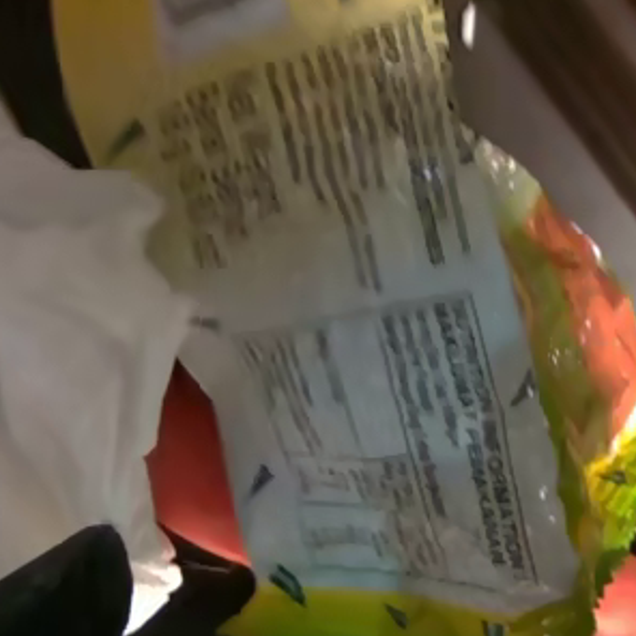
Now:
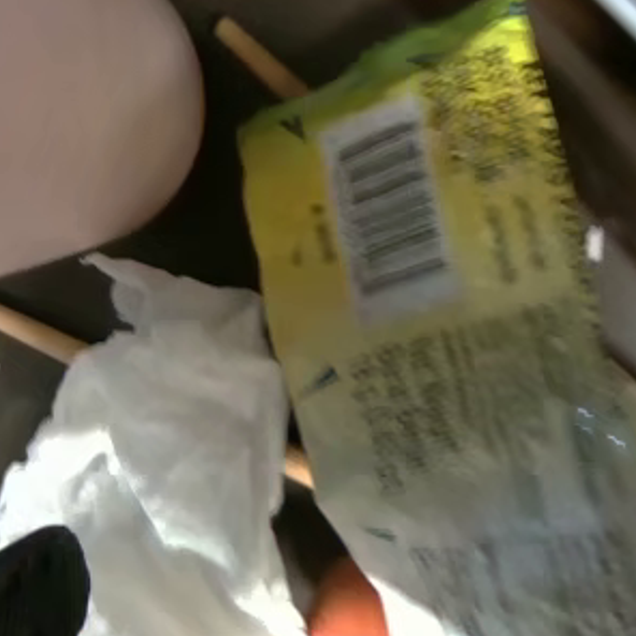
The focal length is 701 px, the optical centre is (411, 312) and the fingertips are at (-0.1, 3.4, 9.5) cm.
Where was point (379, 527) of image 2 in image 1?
[201, 315]
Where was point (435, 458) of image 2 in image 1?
[258, 224]
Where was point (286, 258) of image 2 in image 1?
out of view
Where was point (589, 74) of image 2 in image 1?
out of view
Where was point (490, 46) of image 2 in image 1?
out of view
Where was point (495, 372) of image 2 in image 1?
[326, 113]
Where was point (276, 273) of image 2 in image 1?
[70, 7]
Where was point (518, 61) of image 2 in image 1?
out of view
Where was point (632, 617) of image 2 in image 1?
[474, 391]
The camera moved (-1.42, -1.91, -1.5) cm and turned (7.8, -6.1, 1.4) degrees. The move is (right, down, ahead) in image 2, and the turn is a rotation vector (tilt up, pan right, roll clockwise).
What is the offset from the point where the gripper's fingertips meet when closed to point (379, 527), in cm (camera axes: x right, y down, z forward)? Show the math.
Same point in image 1: (201, 315)
Lens distortion: small
Without the rotation = (201, 315) rotated by (-7.8, 6.1, -1.4) degrees = (280, 414)
Parallax in y = 414 − 527 = -113 px
Pixels from centre = 414 − 312 = 102 px
Depth = (focal length × move down − pixels from centre × move ahead) ÷ parallax = (701 × (-1.91) − 102 × (-1.5)) ÷ (-113) = (-1338.91 − (-153)) ÷ (-113) = -1185.91 ÷ (-113) = 10.5 cm
Right of the camera = (x − centre x) × depth ÷ focal length = (379 − 411) × 10.5 ÷ 701 = -0.5 cm
Down from the camera = (y − centre y) × depth ÷ focal length = (527 − 312) × 10.5 ÷ 701 = 3.2 cm
From the fingertips = (right, down, depth) − fingertips = (-0.5, 3.2, 10.5) − (-0.1, 3.4, 9.5) = (-0.4, -0.2, 1.0) cm
Is that point where the fingertips would close? maybe
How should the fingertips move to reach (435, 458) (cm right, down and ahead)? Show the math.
Same point in image 1: (258, 224)
Lens distortion: small
Without the rotation = (258, 224) rotated by (-7.8, 6.1, -1.4) degrees = (335, 323)
Parallax in y = 323 − 458 = -135 px
Pixels from centre = 323 − 312 = 11 px
Depth = (focal length × move down − pixels from centre × move ahead) ÷ parallax = (701 × (-1.91) − 11 × (-1.5)) ÷ (-135) = (-1338.91 − (-16.5)) ÷ (-135) = -1322.41 ÷ (-135) = 9.8 cm
Right of the camera = (x − centre x) × depth ÷ focal length = (435 − 411) × 9.8 ÷ 701 = 0.3 cm
Down from the camera = (y − centre y) × depth ÷ focal length = (458 − 312) × 9.8 ÷ 701 = 2.0 cm
From the fingertips = (right, down, depth) − fingertips = (0.3, 2.0, 9.8) − (-0.1, 3.4, 9.5) = (0.4, -1.4, 0.3) cm
Is that point where the fingertips would close? maybe
